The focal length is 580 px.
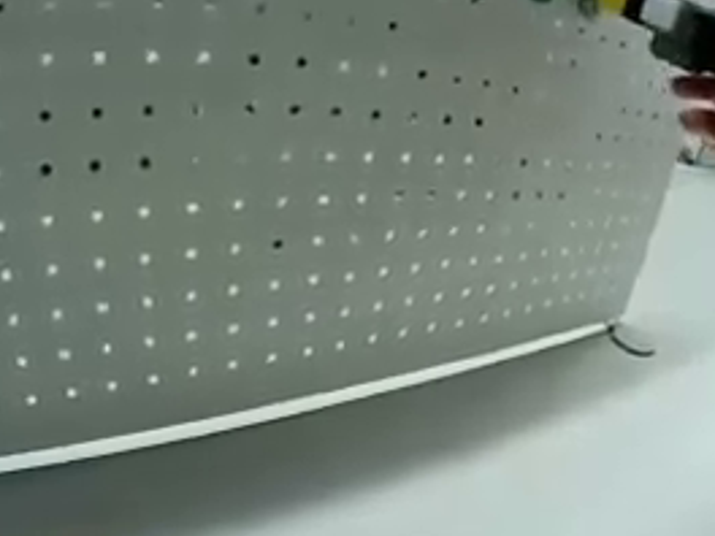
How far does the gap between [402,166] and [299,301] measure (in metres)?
0.104

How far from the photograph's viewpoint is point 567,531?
312 mm

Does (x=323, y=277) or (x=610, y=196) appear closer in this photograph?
(x=323, y=277)

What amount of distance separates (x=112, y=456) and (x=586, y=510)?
30.8 centimetres

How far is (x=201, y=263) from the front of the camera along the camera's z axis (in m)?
0.310

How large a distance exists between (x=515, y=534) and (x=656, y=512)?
110mm

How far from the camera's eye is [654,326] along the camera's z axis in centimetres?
58.3

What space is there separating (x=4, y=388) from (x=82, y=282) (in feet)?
0.266

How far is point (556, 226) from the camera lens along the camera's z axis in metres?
0.446

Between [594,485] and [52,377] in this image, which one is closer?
[52,377]

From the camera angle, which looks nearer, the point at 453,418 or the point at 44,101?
the point at 44,101

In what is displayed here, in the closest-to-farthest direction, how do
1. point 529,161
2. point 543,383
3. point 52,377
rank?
point 52,377 < point 529,161 < point 543,383

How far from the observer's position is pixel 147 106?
0.257 metres

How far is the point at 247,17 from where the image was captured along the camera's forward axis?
0.260m

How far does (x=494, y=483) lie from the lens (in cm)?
35.0

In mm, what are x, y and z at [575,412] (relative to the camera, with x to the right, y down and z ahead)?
(173, 117, 427)

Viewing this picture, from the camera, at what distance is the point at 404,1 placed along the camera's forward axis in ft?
0.961

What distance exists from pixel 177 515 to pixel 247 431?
8.5 cm

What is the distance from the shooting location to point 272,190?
1.021 ft

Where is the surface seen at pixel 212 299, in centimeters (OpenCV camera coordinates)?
(-8.4, 1.7, 32.3)

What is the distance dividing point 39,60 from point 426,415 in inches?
13.31

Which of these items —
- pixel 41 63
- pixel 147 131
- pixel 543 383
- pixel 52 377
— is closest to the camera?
pixel 41 63

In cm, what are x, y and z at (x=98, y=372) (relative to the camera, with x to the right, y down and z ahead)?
(-15.1, 5.7, 30.5)
